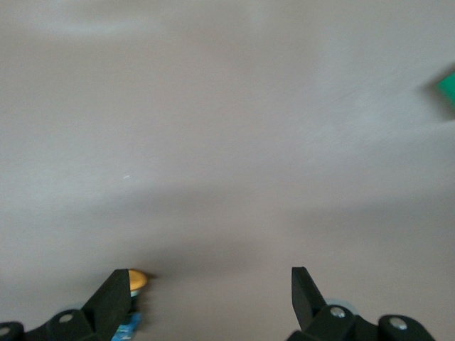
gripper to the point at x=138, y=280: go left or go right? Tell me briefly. Left, I think.
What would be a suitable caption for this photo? A robot gripper hovers over a mostly bare, pale surface.
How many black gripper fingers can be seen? Two
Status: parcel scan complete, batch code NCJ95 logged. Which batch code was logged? NCJ95
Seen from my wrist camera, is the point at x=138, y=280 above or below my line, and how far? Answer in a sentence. Move 9.3cm down.
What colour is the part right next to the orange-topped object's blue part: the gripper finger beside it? Black
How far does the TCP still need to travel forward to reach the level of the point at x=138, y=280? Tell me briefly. The point at x=138, y=280: 16.1cm.
